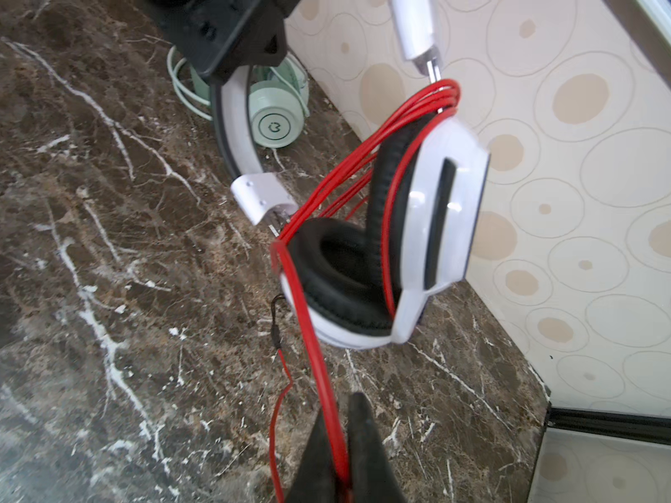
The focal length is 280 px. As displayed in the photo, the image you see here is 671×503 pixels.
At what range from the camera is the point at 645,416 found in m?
0.51

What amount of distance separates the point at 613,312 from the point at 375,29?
2.027ft

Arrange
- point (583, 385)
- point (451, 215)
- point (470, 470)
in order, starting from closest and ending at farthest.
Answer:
point (451, 215) < point (470, 470) < point (583, 385)

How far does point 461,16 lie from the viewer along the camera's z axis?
0.41 m

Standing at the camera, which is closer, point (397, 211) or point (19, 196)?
point (397, 211)

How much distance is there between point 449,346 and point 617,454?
368 mm

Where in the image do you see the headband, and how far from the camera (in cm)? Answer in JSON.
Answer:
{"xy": [237, 122], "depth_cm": 21.1}

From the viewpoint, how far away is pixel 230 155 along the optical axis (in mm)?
207

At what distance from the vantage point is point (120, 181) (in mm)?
389

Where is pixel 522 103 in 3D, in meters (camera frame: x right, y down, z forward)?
(0.279, -0.207, 0.409)

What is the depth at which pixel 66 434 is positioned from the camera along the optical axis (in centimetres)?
29.4

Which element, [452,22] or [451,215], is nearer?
[451,215]

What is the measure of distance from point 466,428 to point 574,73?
0.54m

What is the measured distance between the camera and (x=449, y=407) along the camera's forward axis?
49.9 cm

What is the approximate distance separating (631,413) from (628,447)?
0.186 ft

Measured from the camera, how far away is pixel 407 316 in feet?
0.50

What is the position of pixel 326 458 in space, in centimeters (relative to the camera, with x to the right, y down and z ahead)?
(-0.2, 4.5, 6.6)

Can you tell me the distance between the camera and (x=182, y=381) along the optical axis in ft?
1.14
